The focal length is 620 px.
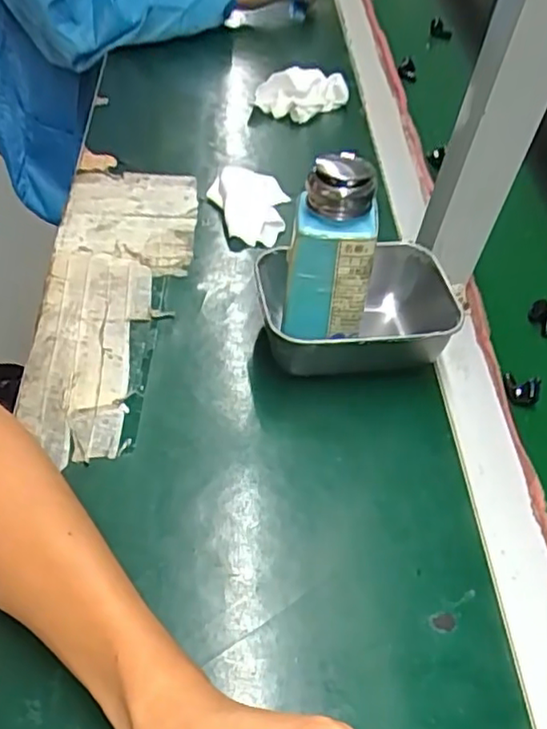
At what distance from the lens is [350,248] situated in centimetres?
40.9

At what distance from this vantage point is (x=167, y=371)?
453mm

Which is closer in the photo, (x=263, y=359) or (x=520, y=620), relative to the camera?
(x=520, y=620)

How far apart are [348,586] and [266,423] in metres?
0.134

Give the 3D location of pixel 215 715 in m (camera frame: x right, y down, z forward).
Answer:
(-0.021, 0.128, 0.205)

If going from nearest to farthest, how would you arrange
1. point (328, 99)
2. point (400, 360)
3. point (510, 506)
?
point (510, 506) → point (400, 360) → point (328, 99)

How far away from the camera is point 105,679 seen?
0.233 metres

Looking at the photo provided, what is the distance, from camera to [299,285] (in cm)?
43.4

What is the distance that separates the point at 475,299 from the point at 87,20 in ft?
1.945

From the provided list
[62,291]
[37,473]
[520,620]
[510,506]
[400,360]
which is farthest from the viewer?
[62,291]

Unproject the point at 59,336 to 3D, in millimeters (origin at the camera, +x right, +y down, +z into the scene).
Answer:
(-161, -17, 470)

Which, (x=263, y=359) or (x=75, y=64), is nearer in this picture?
(x=263, y=359)

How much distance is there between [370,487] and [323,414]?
0.071 meters

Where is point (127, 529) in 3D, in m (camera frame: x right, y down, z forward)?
(-0.087, 0.099, 0.353)

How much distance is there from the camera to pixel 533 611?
13.62 inches

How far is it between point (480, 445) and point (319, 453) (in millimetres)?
112

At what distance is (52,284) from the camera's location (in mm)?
510

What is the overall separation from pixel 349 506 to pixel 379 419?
3.20 inches

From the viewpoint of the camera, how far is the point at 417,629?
326mm

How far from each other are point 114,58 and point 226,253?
0.407m

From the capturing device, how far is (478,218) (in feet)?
1.682

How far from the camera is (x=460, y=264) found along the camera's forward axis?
1.774ft

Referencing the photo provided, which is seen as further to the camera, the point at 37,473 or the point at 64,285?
the point at 64,285
